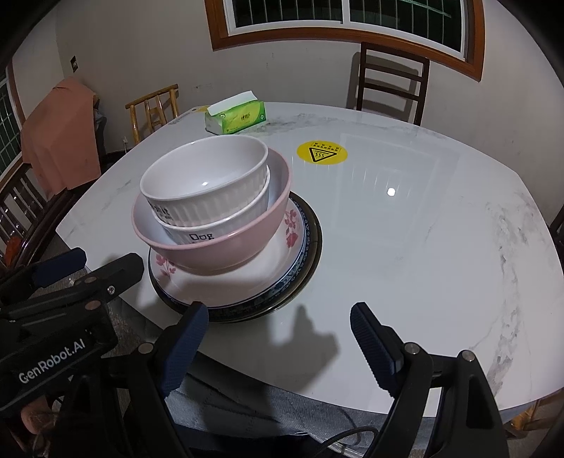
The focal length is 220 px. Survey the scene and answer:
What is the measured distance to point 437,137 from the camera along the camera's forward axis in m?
0.446

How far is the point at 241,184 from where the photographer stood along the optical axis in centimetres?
14.1

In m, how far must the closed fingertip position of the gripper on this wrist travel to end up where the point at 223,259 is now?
0.053

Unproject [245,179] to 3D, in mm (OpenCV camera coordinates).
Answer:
(-22, -43, 140)

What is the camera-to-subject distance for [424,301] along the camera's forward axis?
19.4cm

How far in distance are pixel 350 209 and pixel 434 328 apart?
18.7 centimetres

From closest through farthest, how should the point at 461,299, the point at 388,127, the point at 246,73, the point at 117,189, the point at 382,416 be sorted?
1. the point at 382,416
2. the point at 461,299
3. the point at 117,189
4. the point at 388,127
5. the point at 246,73

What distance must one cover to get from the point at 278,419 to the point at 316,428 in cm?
3.9

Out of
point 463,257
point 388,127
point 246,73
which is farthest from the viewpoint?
point 246,73

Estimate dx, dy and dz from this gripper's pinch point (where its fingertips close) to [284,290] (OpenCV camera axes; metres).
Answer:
(0.005, 0.004, 0.058)

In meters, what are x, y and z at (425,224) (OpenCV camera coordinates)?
(0.210, -0.027, 0.257)

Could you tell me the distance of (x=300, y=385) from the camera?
16.1 centimetres

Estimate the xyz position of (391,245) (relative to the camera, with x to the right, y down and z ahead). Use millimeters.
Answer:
(140, 2, 242)

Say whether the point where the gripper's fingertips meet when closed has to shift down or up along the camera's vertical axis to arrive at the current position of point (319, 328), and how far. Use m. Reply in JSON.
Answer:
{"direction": "down", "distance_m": 0.044}

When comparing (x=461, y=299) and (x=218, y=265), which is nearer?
(x=218, y=265)

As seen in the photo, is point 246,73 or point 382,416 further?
point 246,73

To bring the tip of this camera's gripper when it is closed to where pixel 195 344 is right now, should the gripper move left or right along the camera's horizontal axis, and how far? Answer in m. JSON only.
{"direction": "left", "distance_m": 0.040}

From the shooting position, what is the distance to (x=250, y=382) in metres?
0.181

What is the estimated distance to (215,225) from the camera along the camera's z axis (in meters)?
0.150

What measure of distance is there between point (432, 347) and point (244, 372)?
7.51 inches

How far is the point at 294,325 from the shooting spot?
0.197 metres

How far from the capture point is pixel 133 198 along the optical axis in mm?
356

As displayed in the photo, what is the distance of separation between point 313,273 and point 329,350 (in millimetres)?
76

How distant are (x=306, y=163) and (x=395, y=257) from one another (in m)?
0.220

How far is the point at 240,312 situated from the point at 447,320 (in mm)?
221

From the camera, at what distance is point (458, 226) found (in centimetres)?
25.0

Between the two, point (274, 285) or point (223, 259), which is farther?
point (274, 285)
